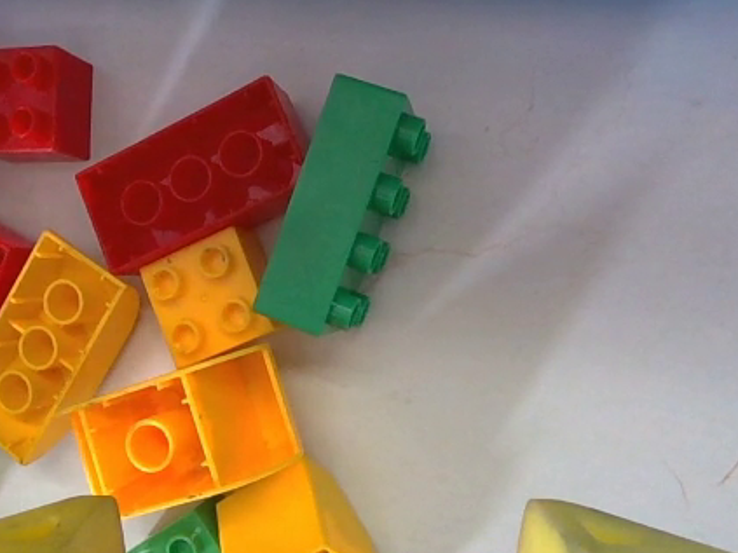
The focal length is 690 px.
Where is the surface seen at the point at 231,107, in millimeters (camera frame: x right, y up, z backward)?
(-37, 46, -184)

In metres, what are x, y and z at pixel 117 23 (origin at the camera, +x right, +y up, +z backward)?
(-0.080, 0.081, -0.214)

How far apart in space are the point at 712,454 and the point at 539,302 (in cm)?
5.8

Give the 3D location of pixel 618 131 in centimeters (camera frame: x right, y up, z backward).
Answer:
(6.6, 3.9, -18.9)

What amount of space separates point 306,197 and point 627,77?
0.09 meters

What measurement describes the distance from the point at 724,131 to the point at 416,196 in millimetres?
81

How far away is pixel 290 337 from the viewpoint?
203 millimetres

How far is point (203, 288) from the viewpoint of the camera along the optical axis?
18.8cm

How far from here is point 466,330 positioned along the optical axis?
0.639 ft

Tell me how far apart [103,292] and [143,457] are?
5.2 centimetres

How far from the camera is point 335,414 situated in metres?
0.20

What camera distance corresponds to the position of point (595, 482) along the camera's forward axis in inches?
7.44

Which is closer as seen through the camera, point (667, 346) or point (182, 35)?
point (667, 346)

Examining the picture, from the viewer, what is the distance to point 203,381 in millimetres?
169

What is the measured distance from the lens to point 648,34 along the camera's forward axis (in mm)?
188

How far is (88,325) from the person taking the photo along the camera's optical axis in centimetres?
19.8

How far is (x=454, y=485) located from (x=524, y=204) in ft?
0.27

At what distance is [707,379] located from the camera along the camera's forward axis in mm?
185

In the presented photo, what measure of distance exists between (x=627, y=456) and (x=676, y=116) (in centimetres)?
9.1
